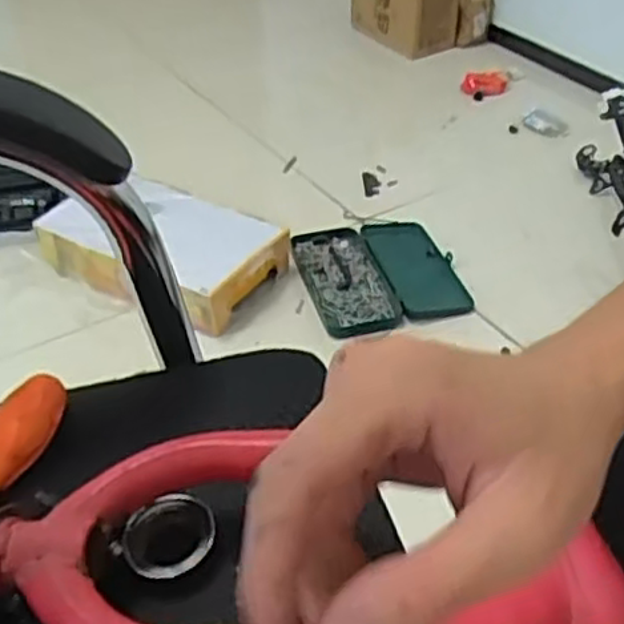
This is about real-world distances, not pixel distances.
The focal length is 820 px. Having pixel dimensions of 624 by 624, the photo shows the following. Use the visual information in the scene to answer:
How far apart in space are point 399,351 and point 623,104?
1367 millimetres

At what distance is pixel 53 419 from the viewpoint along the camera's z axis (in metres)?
0.466

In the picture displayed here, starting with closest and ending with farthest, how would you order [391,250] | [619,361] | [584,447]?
[584,447], [619,361], [391,250]

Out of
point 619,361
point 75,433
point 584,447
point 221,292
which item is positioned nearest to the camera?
point 584,447

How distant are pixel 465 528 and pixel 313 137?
57.52 inches

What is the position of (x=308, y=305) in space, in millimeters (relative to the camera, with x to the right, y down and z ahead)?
(-5, -11, 1276)

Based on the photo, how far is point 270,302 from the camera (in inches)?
49.90

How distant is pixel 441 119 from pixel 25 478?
4.846 ft

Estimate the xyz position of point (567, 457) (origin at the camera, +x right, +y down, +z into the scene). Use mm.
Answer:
(73, 41, 230)

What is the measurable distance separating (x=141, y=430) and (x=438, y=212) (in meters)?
1.102

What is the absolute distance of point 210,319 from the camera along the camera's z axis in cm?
120.1

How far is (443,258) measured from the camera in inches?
53.39

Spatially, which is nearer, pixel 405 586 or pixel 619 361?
pixel 405 586

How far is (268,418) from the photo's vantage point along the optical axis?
1.615 ft

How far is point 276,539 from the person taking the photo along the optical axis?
0.199 metres

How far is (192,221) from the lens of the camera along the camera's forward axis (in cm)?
137.5

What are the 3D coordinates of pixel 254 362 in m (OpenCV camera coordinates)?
(-0.036, 0.032, 0.535)

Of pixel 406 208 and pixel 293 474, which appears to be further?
pixel 406 208

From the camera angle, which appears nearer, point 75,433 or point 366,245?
point 75,433

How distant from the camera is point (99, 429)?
0.484 m

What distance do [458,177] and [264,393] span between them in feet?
3.887

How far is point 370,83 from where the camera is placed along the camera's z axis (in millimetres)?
1813

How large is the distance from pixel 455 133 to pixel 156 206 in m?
0.717
